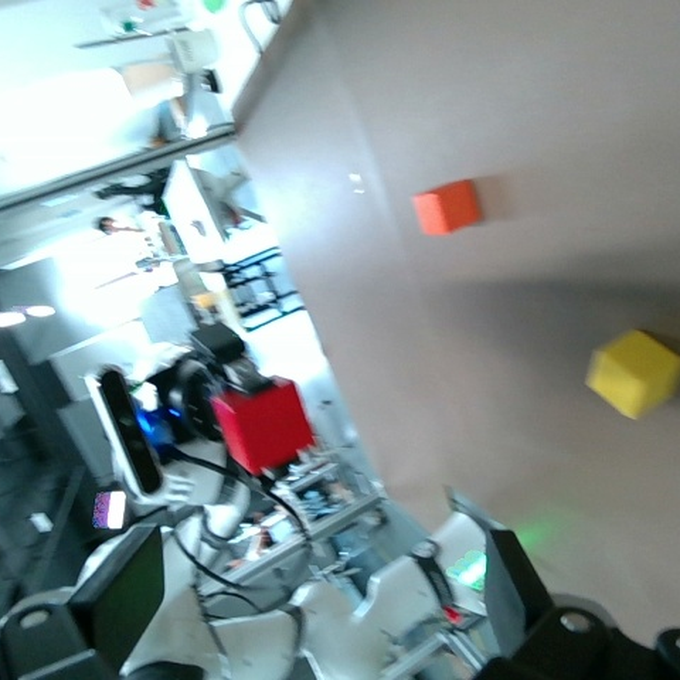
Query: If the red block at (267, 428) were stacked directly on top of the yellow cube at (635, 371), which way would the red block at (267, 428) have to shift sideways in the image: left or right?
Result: right
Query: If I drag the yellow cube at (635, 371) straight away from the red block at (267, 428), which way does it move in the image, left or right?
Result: right
